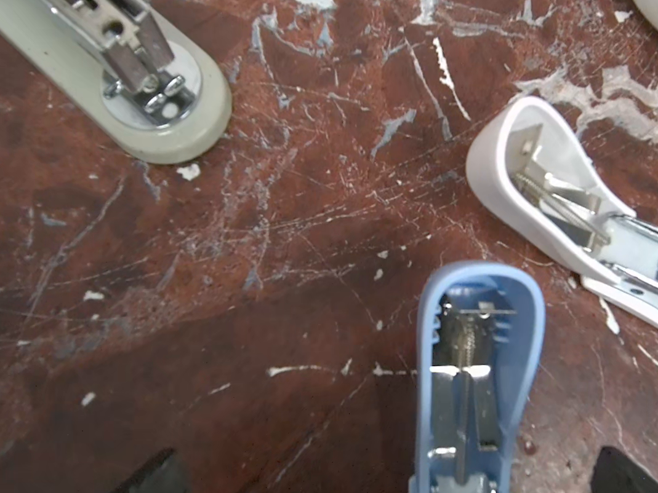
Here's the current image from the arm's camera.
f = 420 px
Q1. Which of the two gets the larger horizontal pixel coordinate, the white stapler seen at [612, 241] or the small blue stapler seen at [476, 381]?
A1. the white stapler

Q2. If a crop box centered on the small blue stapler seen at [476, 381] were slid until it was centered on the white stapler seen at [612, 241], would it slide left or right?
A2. right

